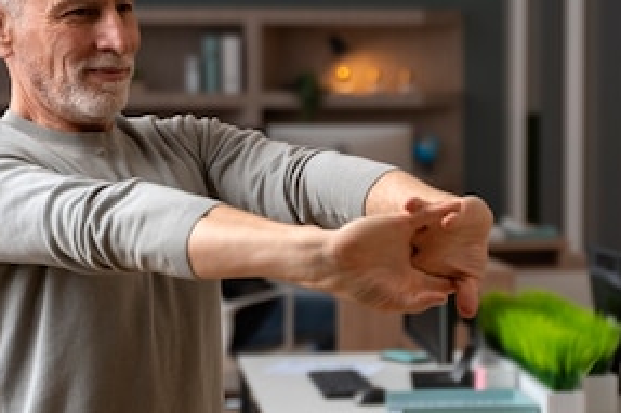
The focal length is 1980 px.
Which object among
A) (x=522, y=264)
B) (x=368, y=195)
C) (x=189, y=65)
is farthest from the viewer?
(x=189, y=65)

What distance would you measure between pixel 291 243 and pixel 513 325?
2.97 metres

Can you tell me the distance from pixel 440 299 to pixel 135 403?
2.03 feet

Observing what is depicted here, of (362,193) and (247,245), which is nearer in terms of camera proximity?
(247,245)

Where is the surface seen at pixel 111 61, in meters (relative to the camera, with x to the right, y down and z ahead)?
(-0.25, -0.18, 2.49)

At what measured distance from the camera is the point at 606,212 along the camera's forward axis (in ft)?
39.2

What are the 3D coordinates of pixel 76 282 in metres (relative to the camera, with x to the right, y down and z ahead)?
(-0.29, 0.09, 2.44)

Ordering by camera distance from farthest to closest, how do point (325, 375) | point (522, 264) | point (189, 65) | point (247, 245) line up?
point (189, 65)
point (522, 264)
point (325, 375)
point (247, 245)

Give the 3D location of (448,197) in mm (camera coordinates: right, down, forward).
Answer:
(152, -10, 2173)

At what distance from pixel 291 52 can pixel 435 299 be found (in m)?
9.86

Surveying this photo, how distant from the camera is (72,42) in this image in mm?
2479

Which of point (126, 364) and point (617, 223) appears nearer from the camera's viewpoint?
point (126, 364)

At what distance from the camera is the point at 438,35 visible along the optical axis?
1190 cm

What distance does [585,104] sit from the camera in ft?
39.0

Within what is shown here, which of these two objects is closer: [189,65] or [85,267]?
[85,267]

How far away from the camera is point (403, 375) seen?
5.33 meters

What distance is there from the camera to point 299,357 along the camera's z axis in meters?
5.60

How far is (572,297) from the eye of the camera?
8.68 meters

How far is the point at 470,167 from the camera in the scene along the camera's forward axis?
11941mm

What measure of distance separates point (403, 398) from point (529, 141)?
7.35 m

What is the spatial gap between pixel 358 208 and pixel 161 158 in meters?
0.34

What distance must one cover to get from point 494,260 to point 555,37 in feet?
11.6

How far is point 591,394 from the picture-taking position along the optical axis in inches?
183
